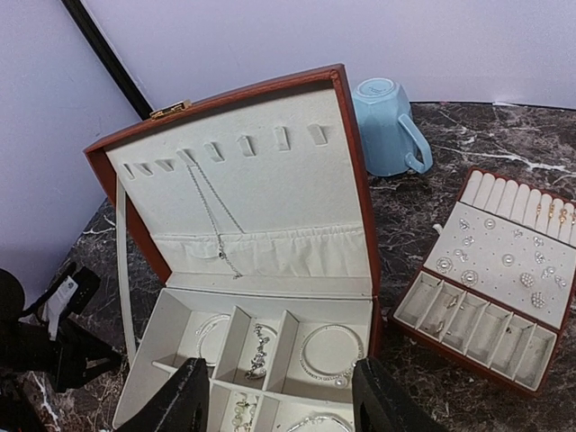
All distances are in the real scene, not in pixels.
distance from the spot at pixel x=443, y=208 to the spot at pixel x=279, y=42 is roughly 16.0 inches
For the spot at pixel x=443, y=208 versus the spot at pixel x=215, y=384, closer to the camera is the spot at pixel x=215, y=384.
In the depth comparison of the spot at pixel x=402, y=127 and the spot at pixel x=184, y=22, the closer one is the spot at pixel x=402, y=127.
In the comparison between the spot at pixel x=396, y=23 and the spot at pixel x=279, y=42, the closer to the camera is the spot at pixel x=396, y=23.
